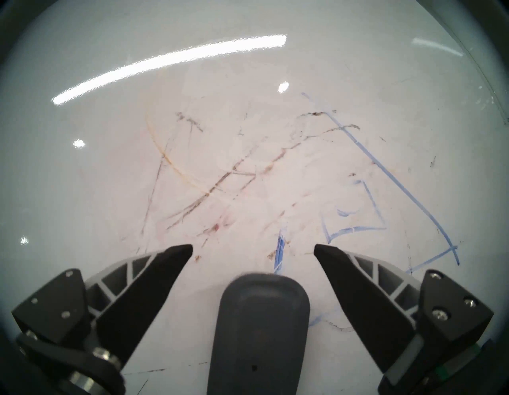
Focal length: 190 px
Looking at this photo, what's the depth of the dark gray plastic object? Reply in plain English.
Its depth is about 10.7 centimetres.
